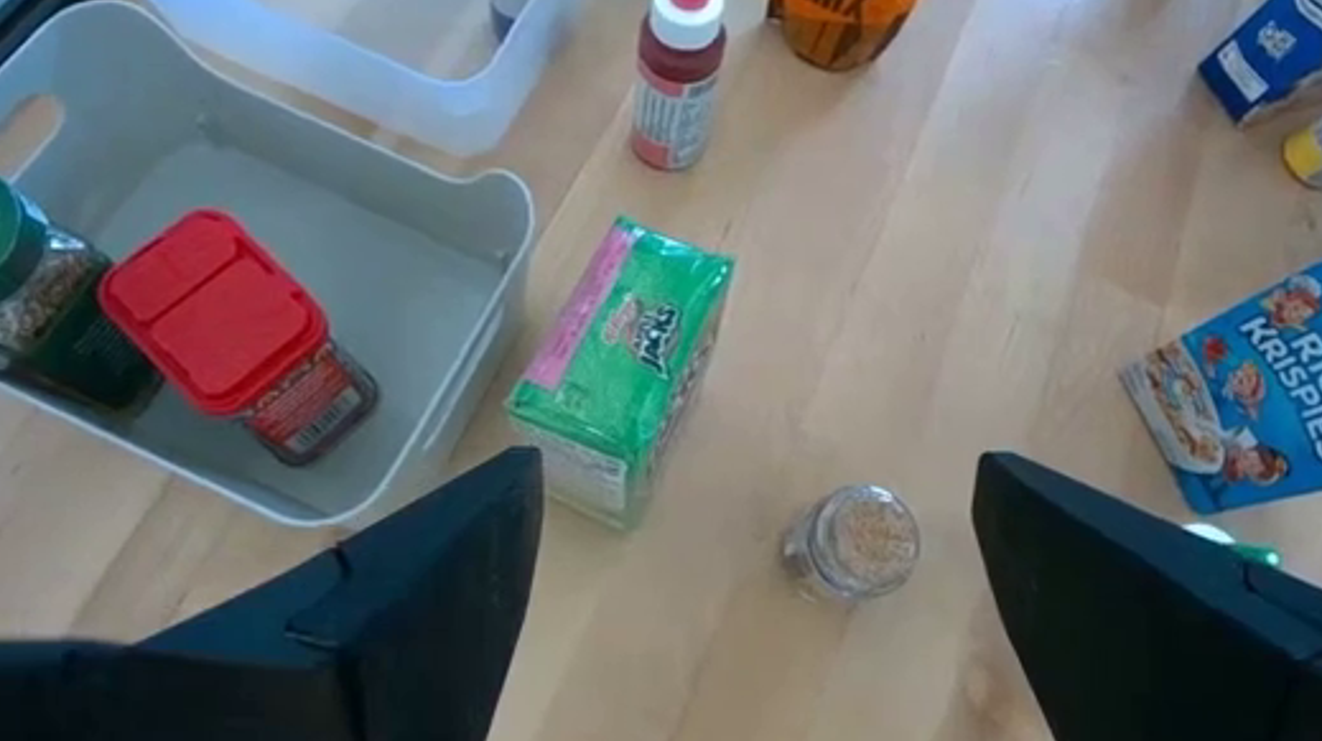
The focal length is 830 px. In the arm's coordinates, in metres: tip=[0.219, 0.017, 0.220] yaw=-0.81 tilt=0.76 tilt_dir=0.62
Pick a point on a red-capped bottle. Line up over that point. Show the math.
Red-capped bottle: at (681, 36)
Where the gripper would land: (628, 619)
Gap right in the image ~ 0.006 m
Gap up in the image ~ 0.202 m
Image right, in the arm's axes = (cos(yaw), sin(yaw)) = (cos(-0.81), sin(-0.81)) = (0.689, -0.724)
Image up, in the arm's axes = (-sin(yaw), cos(yaw)) = (0.724, 0.689)
Move = gap right * image right + gap up * image up = 0.006 * (0.689, -0.724) + 0.202 * (0.724, 0.689) = (0.150, 0.135) m
Target = tip + move = (0.219, 0.017) + (0.150, 0.135) = (0.369, 0.152) m
Distance to move = sqrt(0.150**2 + 0.135**2) = 0.202 m
Lined up to begin with (within 0.02 m)? 0.202 >= 0.02, so no
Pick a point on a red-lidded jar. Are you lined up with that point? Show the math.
Red-lidded jar: at (205, 299)
Where the gripper would land: (628, 619)
Gap right in the image ~ -0.144 m
Gap up in the image ~ 0.088 m
Image right, in the arm's axes = (cos(yaw), sin(yaw)) = (cos(-0.81), sin(-0.81)) = (0.689, -0.724)
Image up, in the arm's axes = (-sin(yaw), cos(yaw)) = (0.724, 0.689)
Move = gap right * image right + gap up * image up = -0.144 * (0.689, -0.724) + 0.088 * (0.724, 0.689) = (-0.036, 0.165) m
Target = tip + move = (0.219, 0.017) + (-0.036, 0.165) = (0.183, 0.182) m
Distance to move = sqrt((-0.036)**2 + 0.165**2) = 0.169 m
Lined up (within 0.02 m)? 0.169 >= 0.02, so no
